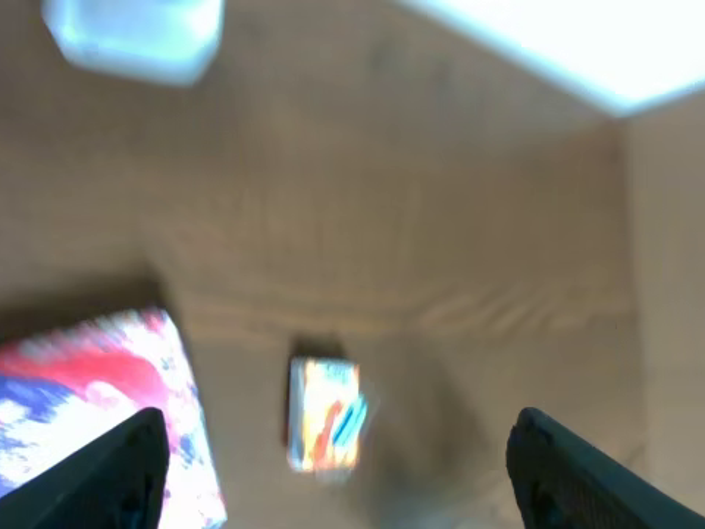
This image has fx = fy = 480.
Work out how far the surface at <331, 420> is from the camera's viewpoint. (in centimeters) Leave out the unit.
34.8
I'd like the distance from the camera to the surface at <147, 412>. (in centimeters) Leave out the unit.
8.9
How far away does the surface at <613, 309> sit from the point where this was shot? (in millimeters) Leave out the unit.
724
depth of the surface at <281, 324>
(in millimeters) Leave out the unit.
371
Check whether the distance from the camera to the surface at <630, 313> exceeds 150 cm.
No
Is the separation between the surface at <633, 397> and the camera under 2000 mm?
Yes
